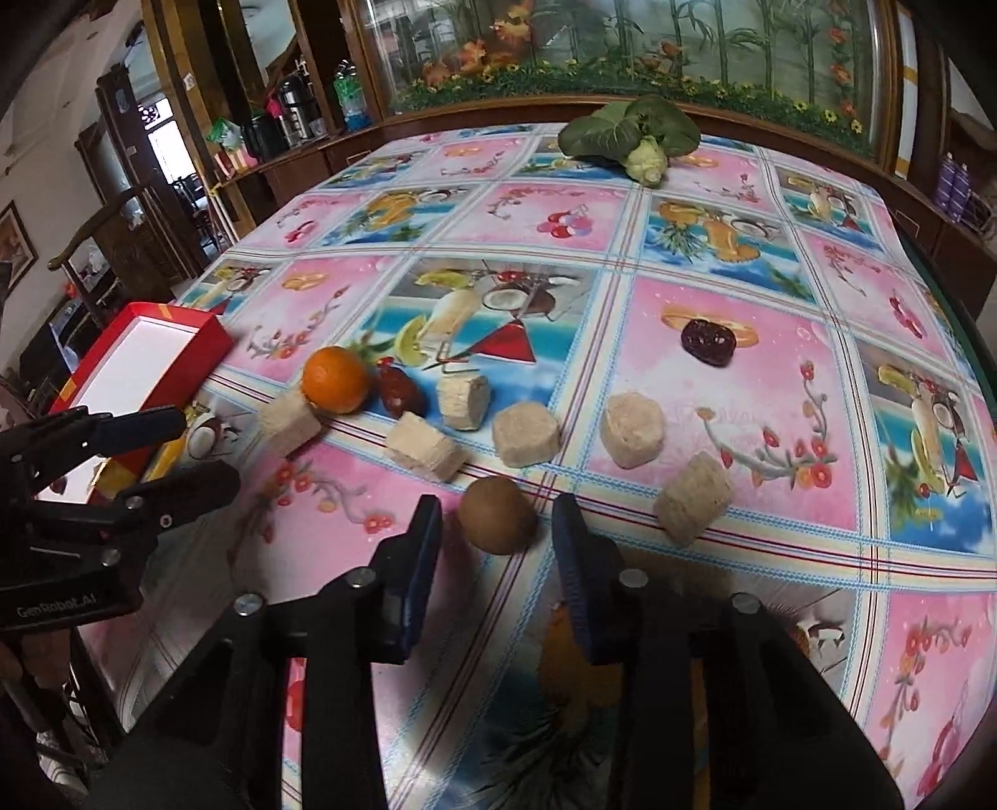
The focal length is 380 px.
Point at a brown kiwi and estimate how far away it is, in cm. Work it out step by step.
Position in the image: (499, 514)
Edge pixels: (464, 529), (533, 503)
Size in pixels = √((533 − 464)² + (529 − 503)²) = 74 px
True size ≈ 2.3 cm
Distance = focal length × true size ÷ size in pixels = 380 × 2.3 ÷ 74 = 11.8 cm
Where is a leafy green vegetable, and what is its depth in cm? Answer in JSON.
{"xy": [633, 134], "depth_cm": 26.5}
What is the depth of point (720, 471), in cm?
10.4
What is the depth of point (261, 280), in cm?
29.7
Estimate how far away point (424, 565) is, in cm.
9.0
